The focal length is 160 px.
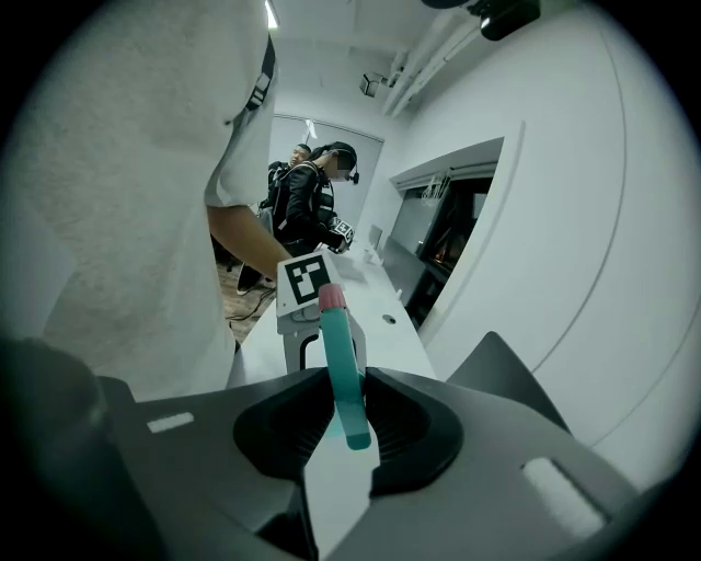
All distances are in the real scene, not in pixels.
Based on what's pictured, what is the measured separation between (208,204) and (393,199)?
2.60m

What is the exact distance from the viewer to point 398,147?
203.0cm

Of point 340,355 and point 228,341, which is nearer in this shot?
point 340,355

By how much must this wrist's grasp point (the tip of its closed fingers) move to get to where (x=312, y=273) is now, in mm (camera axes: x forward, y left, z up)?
(94, 40, 64)

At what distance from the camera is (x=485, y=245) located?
58.3cm

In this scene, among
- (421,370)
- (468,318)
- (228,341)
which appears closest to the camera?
(228,341)

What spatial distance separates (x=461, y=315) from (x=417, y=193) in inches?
73.02

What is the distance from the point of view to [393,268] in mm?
1053

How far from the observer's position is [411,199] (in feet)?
6.77

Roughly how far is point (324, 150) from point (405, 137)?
1.98m

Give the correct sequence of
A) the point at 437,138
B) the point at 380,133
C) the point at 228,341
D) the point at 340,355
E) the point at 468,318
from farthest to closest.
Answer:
the point at 380,133 → the point at 437,138 → the point at 468,318 → the point at 228,341 → the point at 340,355

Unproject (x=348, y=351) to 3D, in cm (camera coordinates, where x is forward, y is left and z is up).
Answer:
(9.5, 0.1, -4.1)

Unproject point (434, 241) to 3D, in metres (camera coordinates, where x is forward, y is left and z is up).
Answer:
(1.364, -0.748, 0.365)

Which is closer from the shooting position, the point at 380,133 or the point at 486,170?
the point at 486,170

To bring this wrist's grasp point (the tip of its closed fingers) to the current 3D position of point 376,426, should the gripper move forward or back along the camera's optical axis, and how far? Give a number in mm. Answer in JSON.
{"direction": "back", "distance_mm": 23}

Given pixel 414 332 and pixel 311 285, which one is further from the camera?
pixel 414 332

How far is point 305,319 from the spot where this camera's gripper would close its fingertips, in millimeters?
117

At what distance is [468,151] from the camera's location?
0.73 m

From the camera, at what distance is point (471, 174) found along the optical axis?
34.68 inches

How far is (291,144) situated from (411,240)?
2.33 metres

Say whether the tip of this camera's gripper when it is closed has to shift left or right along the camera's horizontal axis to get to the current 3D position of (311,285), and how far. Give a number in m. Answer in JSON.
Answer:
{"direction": "left", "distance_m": 0.041}

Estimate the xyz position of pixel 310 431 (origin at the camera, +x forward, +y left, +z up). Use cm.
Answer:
(7.2, 2.2, -8.3)

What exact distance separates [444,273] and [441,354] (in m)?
0.67

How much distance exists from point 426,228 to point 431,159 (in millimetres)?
659

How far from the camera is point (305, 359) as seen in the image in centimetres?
20.8

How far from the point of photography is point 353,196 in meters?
2.37

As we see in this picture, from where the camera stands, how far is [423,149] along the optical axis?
127.0 cm
